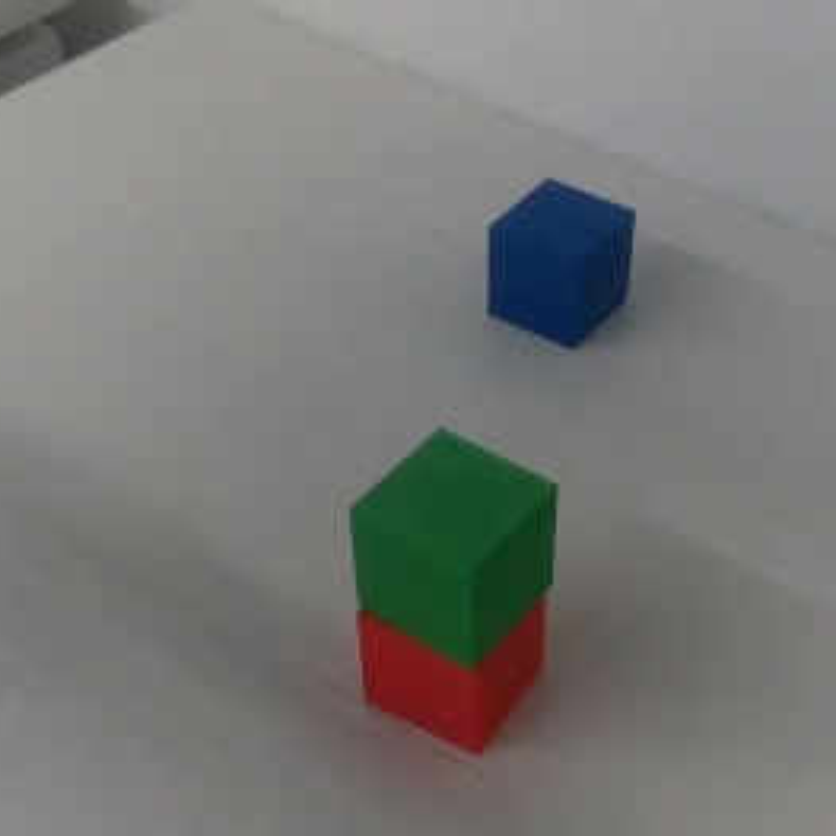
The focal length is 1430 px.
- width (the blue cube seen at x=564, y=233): 2.8 inches
